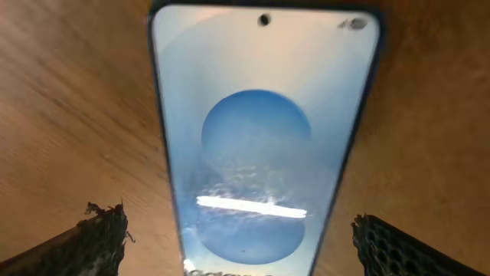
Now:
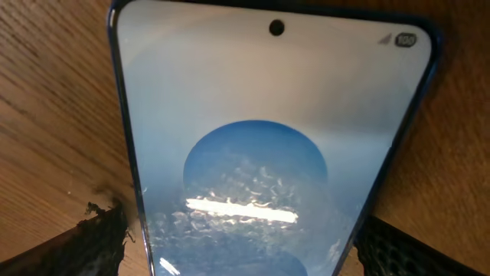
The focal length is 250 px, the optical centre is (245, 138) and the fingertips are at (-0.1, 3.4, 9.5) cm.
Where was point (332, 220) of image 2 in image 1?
[319, 173]
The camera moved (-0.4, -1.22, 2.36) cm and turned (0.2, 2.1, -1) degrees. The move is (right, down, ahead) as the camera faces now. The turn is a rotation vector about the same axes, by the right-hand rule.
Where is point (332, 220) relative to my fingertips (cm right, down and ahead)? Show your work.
Same point in image 1: (319, 173)
Lens distortion: small
With the camera's turn undone = (319, 173) rotated by (-0.2, -2.1, 1) degrees = (309, 175)
Parallax in y = 175 − 220 = -45 px
Pixels from centre = 175 − 138 = 37 px
Depth = (focal length × move down − pixels from centre × move ahead) / parallax = (250 × (-1.22) − 37 × 2.36) / (-45) = (-305 − 87.32) / (-45) = -392.32 / (-45) = 8.7 cm
Right of the camera = (x − centre x) × depth / focal length = (332 − 245) × 8.7 / 250 = 3.0 cm
Down from the camera = (y − centre y) × depth / focal length = (220 − 138) × 8.7 / 250 = 2.9 cm
Offset = (right, down, depth) − fingertips = (3.0, 2.9, 8.7) − (-0.1, 3.4, 9.5) = (3.1, -0.5, -0.8) cm
If I closed now, would that point be between the fingertips? maybe
